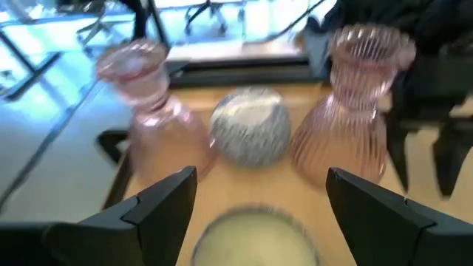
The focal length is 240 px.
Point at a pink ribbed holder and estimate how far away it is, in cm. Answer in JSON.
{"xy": [355, 111], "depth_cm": 13.6}
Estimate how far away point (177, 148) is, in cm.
16.2
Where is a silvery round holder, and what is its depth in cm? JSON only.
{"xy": [251, 133], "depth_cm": 15.8}
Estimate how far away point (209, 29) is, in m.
2.52
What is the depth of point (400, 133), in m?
0.27
